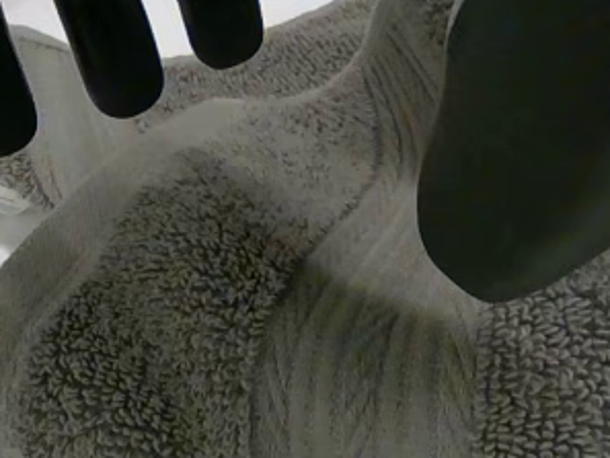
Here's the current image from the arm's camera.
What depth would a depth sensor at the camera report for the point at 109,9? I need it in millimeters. 148
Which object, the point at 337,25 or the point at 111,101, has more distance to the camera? point at 337,25
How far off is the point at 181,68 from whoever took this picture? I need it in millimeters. 298
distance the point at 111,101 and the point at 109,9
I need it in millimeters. 18
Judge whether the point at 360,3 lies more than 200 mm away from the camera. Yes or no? yes
